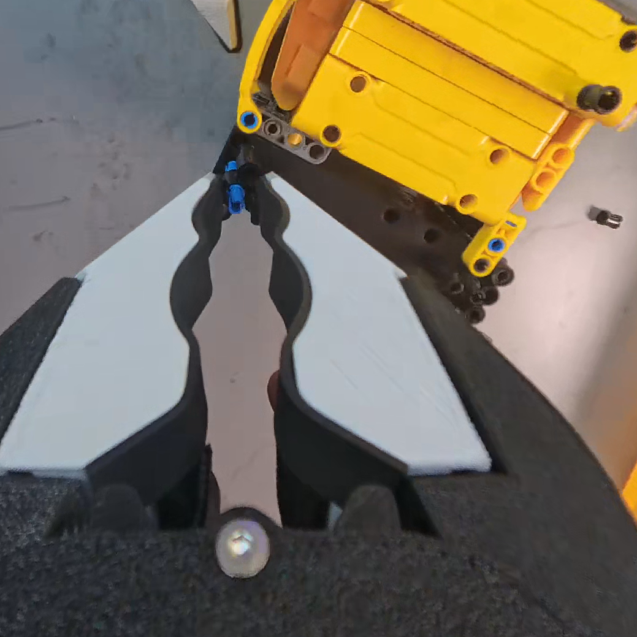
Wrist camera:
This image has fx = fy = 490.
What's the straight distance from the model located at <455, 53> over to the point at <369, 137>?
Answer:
0.032 m
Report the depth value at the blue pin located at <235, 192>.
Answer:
0.138 m
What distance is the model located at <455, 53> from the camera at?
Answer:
0.131 m
